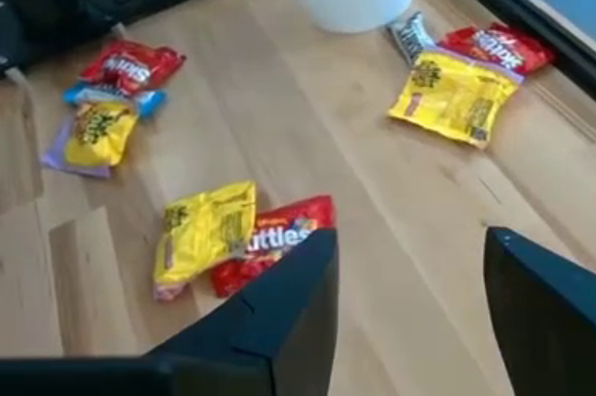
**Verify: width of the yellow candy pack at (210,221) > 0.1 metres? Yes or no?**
No.

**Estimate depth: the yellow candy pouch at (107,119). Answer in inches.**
Roughly 16.6 inches.

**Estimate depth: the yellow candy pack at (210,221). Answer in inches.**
Roughly 14.1 inches.

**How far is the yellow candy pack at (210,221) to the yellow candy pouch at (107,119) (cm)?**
Roughly 14.4 centimetres.

